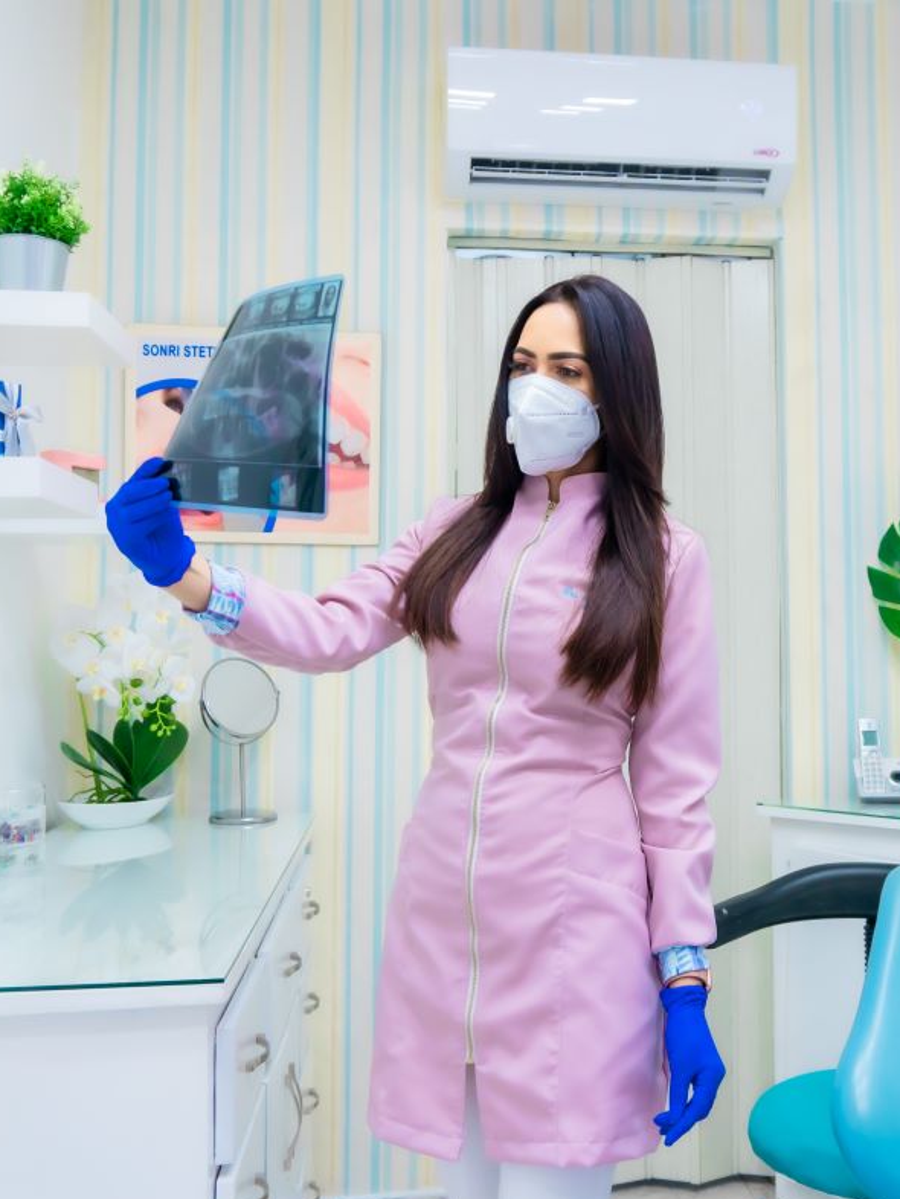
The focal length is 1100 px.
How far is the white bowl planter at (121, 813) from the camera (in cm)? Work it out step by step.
Opposite edges: (58, 807), (170, 802)
Physical span: about 22.5 cm
Span in pixels = sqrt((170 - 58)^2 + (807 - 802)^2) = 112 px
Distance from the camera = focal length * physical span / span in pixels = 1100 * 22.5 / 112 = 221.0 cm
